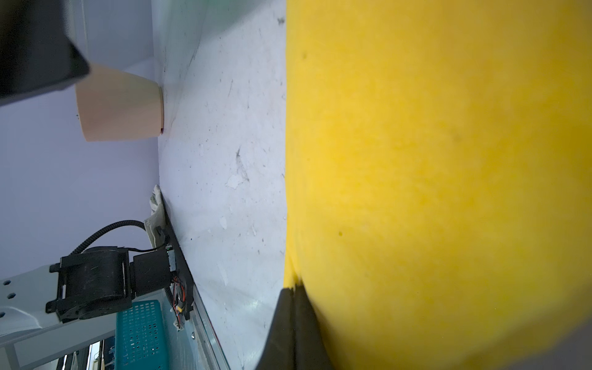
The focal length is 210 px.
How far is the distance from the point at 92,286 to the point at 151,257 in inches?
3.03

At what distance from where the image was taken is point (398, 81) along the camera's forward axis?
0.161 ft

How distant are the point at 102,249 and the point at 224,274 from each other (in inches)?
9.88

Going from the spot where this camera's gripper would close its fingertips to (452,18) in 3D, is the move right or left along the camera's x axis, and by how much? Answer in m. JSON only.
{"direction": "right", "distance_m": 0.036}

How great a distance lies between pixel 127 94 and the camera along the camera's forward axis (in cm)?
37.8

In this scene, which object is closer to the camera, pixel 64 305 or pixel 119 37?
pixel 64 305

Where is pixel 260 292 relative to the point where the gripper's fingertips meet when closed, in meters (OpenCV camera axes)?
(-0.020, 0.019, 0.041)

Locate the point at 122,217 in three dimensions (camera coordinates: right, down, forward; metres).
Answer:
(-0.485, 0.103, 0.590)

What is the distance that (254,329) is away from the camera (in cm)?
14.6

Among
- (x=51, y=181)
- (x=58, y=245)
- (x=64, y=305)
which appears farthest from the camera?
(x=58, y=245)

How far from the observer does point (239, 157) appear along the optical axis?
146mm

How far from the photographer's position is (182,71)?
27.0 cm

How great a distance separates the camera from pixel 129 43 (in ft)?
1.636

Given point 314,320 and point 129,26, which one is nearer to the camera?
point 314,320

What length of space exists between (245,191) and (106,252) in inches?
12.08

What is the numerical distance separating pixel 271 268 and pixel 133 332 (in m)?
0.705

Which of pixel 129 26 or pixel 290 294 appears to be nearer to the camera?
pixel 290 294

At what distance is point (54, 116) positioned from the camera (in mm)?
453

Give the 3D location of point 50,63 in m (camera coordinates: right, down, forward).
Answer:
(-0.084, -0.037, 0.071)

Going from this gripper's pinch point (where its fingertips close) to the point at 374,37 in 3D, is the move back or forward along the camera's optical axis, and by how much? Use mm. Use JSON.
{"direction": "back", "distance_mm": 44}

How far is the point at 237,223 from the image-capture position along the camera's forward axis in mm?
158

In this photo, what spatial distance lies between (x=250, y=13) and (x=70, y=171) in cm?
63.8

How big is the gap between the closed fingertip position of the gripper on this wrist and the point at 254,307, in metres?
0.064

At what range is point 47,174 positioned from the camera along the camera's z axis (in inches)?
18.79

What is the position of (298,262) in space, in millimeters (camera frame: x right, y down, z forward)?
(3, 35, 93)

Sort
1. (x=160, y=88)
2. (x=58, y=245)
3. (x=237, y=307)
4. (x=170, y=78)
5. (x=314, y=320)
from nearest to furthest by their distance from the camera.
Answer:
1. (x=314, y=320)
2. (x=237, y=307)
3. (x=170, y=78)
4. (x=160, y=88)
5. (x=58, y=245)

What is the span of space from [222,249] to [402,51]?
0.188 metres
